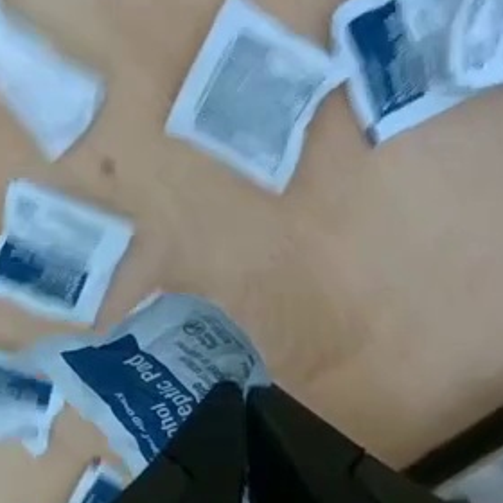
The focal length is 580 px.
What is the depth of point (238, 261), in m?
0.23
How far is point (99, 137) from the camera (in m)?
0.21
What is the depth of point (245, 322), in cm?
24.0
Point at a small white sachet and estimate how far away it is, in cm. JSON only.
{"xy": [261, 76], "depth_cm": 19.9}
